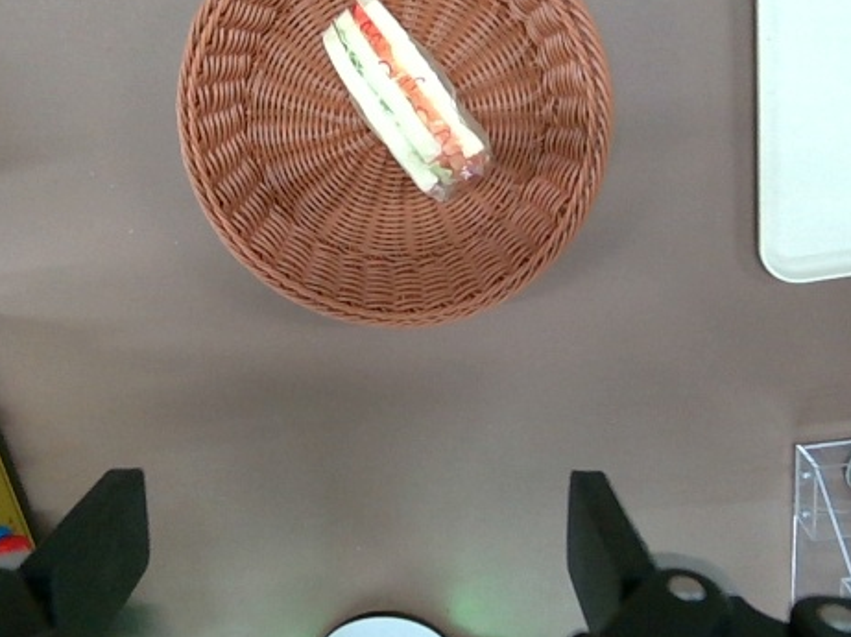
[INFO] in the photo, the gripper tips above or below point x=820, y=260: below
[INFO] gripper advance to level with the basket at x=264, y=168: 39.6 centimetres
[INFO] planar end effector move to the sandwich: 0.7 centimetres to the right, 9.8 centimetres up
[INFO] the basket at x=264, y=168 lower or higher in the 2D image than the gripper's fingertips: higher
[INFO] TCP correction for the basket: 10.1 centimetres to the left, 5.1 centimetres up
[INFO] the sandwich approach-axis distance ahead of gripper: 29.6 centimetres
